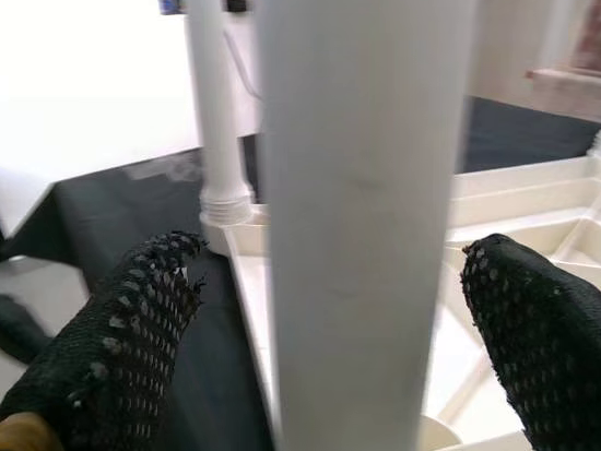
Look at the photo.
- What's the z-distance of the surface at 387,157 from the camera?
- 6.8 cm
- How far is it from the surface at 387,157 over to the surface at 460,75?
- 1.7 cm
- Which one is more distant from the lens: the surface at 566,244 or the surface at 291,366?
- the surface at 566,244
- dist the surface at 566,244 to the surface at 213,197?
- 30.4 cm
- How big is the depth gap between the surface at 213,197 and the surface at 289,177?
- 32.4 cm
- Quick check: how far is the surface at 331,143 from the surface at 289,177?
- 1.0 cm
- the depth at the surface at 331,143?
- 6.7 cm
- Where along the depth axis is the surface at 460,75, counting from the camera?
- 6.9 cm
